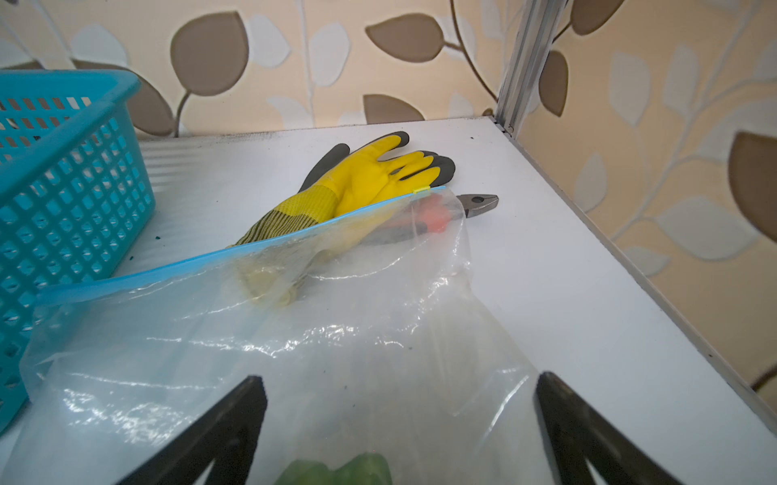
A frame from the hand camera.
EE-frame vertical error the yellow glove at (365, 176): 0.6 in up.
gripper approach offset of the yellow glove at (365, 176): 8.2 in.
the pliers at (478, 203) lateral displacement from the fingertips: 3.4 in right.
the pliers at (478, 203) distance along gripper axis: 8.4 in.
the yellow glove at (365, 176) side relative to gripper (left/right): Left.
